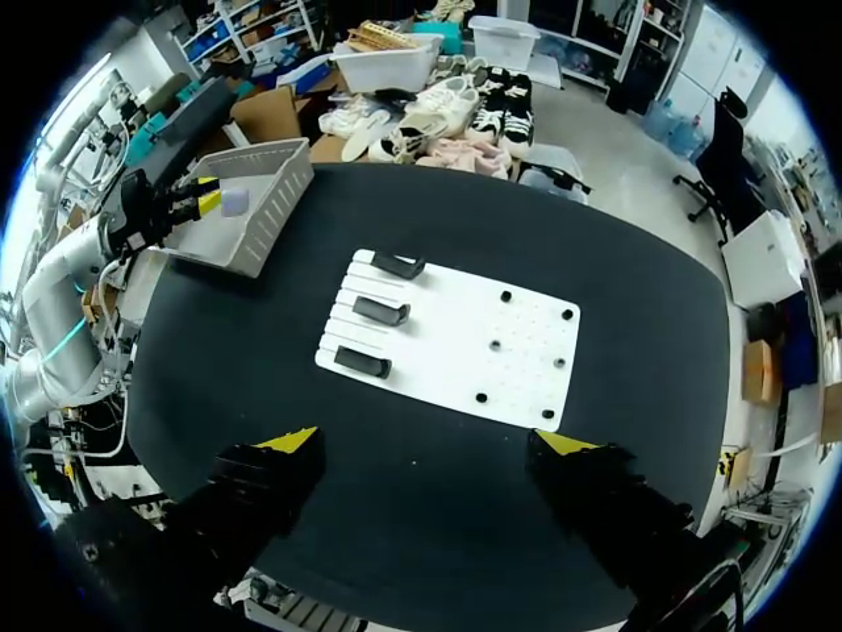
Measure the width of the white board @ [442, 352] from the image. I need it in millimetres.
157 millimetres

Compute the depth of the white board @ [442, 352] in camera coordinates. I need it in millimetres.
310 millimetres

